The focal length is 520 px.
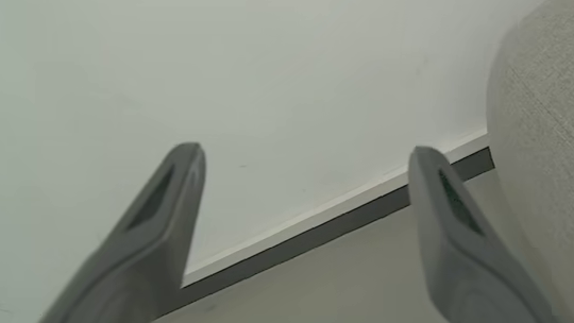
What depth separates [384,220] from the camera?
83.5 centimetres

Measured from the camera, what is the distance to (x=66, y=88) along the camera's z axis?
70.9 centimetres

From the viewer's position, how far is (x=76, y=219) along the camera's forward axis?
2.752 ft

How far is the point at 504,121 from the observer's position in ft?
1.324

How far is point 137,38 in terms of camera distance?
669mm

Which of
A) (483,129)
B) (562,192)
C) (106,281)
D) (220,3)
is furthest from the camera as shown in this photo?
(483,129)

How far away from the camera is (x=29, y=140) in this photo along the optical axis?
75.6 centimetres

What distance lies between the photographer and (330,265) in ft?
2.728

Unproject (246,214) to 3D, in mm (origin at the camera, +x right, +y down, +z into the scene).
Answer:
(-67, 83, 834)

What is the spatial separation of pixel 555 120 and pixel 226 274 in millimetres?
675

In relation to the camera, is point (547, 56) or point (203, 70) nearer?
point (547, 56)

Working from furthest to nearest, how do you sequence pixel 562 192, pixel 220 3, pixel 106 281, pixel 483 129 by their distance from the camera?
pixel 483 129
pixel 220 3
pixel 562 192
pixel 106 281

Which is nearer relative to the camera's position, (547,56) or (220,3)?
(547,56)

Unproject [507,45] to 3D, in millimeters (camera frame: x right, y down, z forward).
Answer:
(185, -98, 424)

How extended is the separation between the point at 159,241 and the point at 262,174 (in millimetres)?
706

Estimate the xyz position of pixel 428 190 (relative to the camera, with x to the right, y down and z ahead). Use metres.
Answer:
(0.026, 0.005, 0.095)

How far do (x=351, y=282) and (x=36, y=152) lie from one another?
498 millimetres

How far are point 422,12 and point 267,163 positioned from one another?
12.21 inches

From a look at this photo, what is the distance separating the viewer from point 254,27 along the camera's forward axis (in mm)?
660

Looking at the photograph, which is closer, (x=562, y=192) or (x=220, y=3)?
(x=562, y=192)

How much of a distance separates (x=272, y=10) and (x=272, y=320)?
464mm

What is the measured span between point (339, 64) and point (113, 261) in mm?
631

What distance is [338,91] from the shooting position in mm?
713
